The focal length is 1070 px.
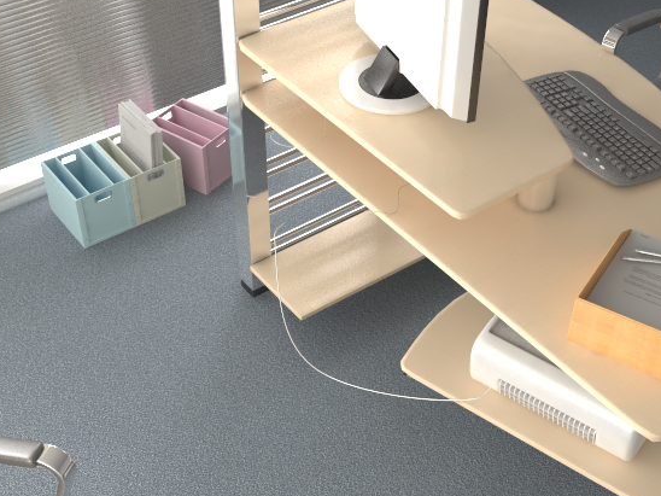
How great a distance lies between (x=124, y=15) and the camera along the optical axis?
3.54 m

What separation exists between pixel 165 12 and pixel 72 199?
760mm

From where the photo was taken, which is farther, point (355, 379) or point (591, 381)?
point (355, 379)

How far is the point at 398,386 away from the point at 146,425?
0.70 m

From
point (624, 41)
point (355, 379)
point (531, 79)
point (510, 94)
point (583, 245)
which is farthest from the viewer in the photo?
point (624, 41)

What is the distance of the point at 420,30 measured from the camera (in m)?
2.29

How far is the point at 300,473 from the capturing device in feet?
9.04

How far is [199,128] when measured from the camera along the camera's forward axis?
12.0ft

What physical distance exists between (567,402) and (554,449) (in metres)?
0.13

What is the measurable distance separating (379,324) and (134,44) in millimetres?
1295

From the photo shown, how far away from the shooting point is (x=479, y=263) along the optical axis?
2.27 meters

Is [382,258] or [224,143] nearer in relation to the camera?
[382,258]

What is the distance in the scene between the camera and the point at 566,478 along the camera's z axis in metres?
2.74

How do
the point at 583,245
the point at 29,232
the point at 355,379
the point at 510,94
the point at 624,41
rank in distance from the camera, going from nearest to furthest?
the point at 583,245
the point at 510,94
the point at 355,379
the point at 29,232
the point at 624,41

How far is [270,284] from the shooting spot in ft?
10.1

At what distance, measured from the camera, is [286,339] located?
3.11 m

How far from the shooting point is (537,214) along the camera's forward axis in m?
2.40

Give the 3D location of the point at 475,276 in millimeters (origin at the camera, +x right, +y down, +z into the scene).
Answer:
(306, 61, 2242)

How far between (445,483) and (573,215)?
797 mm

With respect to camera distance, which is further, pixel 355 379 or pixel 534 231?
pixel 355 379

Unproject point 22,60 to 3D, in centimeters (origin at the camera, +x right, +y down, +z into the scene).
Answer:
(-97, -59, 340)

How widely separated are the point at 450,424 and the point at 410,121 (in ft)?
2.99

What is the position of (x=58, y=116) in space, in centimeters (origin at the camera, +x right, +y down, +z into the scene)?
(-90, -44, 359)
